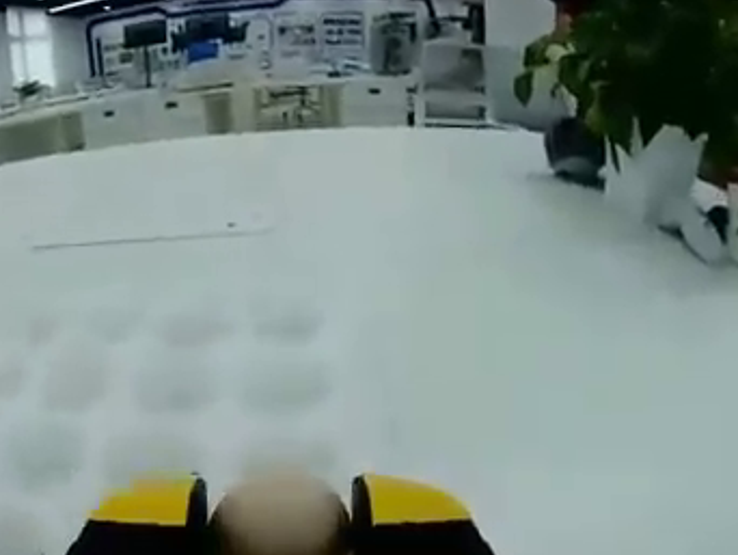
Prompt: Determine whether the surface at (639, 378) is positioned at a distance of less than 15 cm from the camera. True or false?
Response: False.

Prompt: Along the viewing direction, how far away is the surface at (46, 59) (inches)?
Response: 190.3

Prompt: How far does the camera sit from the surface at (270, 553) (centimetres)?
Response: 9.2

